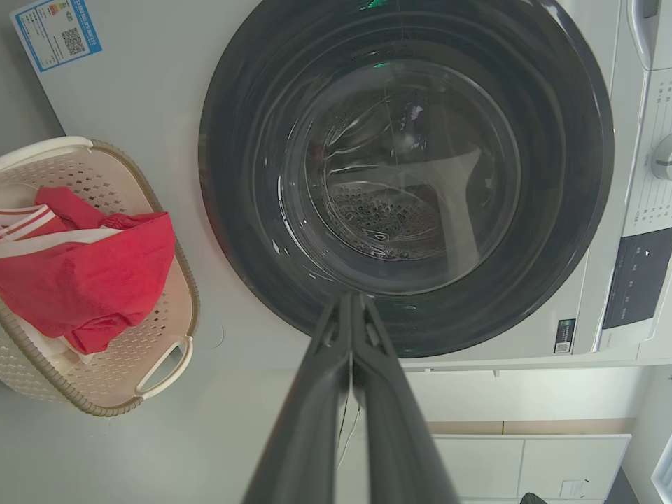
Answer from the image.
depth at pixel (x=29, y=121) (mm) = 456
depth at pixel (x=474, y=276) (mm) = 440
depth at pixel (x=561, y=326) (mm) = 454
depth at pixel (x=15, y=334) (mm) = 275
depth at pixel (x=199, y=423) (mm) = 708
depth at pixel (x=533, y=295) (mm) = 401
